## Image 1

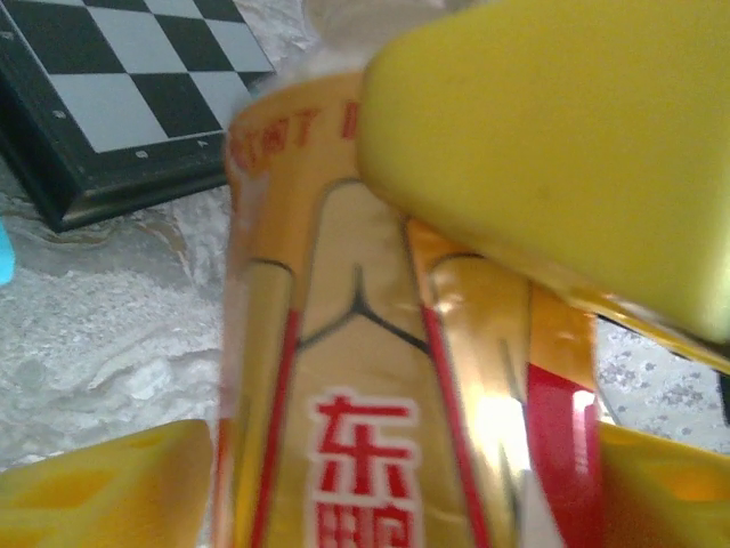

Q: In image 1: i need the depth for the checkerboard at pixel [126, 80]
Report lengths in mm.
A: 232 millimeters
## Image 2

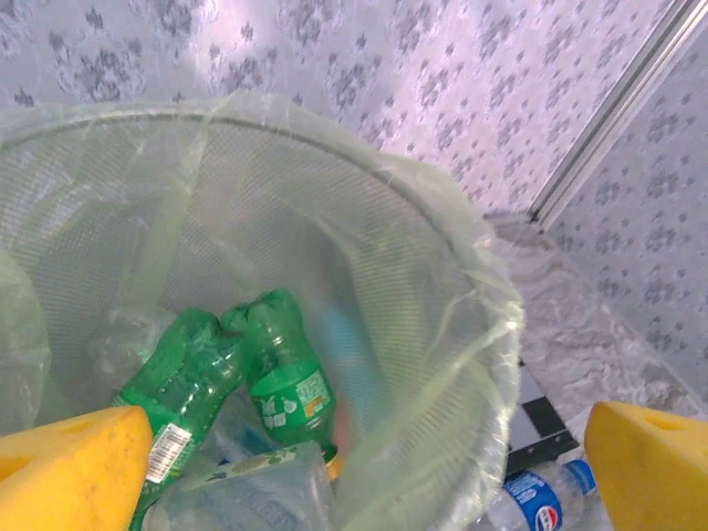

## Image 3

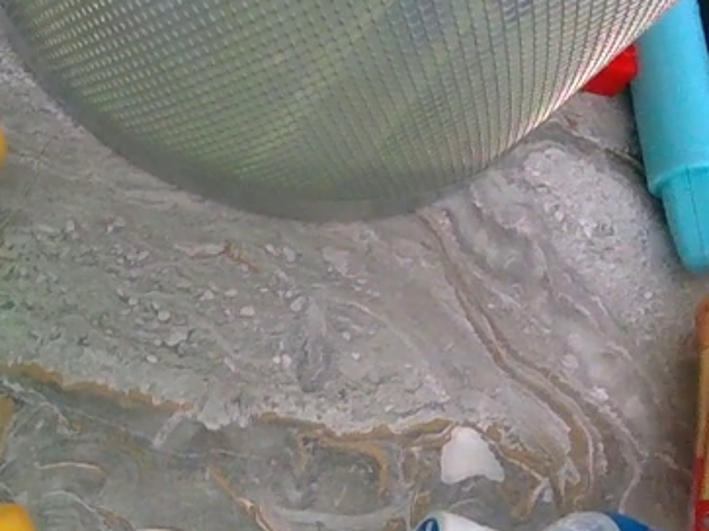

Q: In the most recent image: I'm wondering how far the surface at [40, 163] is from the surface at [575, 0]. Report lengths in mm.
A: 162 millimeters
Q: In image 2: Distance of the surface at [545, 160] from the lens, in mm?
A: 753 millimeters
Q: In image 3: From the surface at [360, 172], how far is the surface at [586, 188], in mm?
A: 117 millimeters
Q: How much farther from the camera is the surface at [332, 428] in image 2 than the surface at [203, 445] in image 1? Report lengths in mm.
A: 273 millimeters
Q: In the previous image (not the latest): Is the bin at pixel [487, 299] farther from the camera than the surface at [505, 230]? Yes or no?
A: No
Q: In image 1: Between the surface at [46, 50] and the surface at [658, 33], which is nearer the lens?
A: The surface at [658, 33]
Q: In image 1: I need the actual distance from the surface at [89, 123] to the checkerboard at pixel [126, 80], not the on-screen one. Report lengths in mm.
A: 39 millimeters
